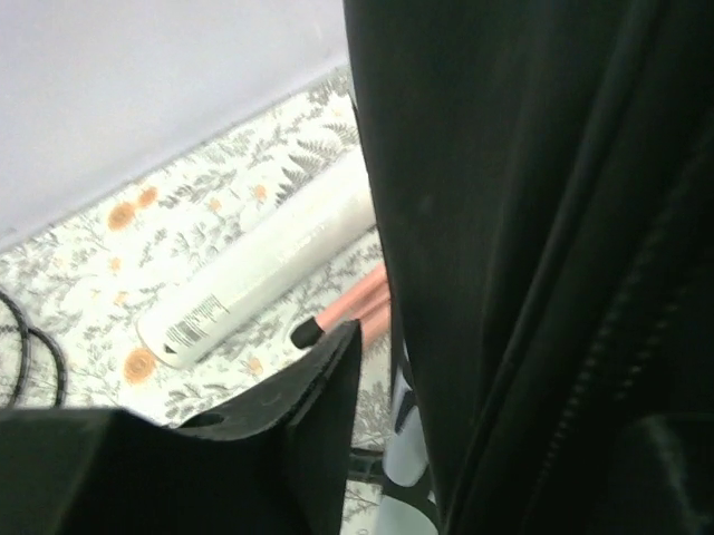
Could you work out the distance between point <216, 194> and point <179, 84>, in millimetres? Digits only.
127
Of point <366, 219> and point <179, 84>, which one is farther from the camera?
point <179, 84>
I'd like to know which is nearer the camera: point <9, 391> or point <343, 231>.
point <343, 231>
Measure the straight-line distance from point <9, 391> to point <102, 392>. I need it in millimetres. Digits only.
129
